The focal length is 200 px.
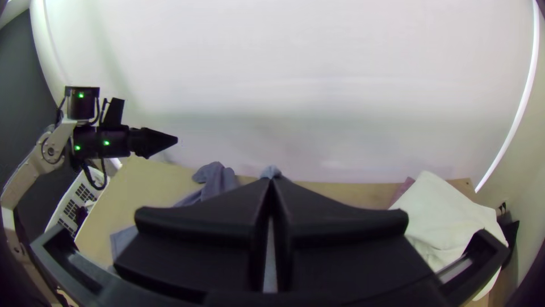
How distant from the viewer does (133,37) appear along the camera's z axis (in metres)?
0.386

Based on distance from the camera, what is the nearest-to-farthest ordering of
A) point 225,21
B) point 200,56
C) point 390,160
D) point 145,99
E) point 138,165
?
1. point 225,21
2. point 200,56
3. point 390,160
4. point 145,99
5. point 138,165

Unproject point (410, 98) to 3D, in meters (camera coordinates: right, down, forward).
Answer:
(0.300, -0.069, 0.347)

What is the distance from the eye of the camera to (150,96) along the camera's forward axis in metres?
0.519

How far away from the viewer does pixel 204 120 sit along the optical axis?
1.734 ft

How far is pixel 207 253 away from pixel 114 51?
2.226 feet

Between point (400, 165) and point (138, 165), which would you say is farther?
point (138, 165)

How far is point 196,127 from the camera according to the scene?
1.817 ft

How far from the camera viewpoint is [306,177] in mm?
571

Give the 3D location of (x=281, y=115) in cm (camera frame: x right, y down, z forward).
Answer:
(1.9, -3.6, 45.9)

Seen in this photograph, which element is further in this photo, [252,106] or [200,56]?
[252,106]

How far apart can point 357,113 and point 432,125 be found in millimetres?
214

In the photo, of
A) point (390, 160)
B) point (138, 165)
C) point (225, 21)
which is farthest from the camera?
point (138, 165)

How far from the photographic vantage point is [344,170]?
1.702 feet

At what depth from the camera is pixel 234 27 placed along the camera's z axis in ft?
1.122

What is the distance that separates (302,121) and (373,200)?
24.8 centimetres

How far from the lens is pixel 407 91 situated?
0.338m

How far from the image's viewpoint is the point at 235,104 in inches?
18.50

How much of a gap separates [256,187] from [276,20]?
33.1 centimetres

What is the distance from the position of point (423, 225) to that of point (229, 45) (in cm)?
49.9

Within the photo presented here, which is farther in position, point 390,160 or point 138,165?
point 138,165

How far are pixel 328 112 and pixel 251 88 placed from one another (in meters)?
0.182

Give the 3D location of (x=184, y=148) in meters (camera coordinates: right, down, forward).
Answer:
(-0.311, 0.062, 0.638)
